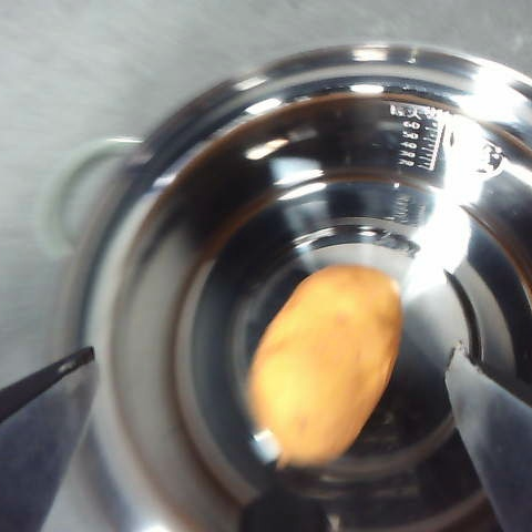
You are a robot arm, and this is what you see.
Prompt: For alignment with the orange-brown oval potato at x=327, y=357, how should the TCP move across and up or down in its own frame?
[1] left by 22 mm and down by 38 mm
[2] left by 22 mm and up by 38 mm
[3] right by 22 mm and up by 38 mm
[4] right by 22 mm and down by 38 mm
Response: [4]

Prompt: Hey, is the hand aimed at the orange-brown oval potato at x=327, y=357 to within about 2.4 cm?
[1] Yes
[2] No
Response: [2]

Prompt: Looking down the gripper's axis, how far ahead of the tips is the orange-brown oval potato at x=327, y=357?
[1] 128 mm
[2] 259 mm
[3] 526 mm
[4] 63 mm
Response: [4]

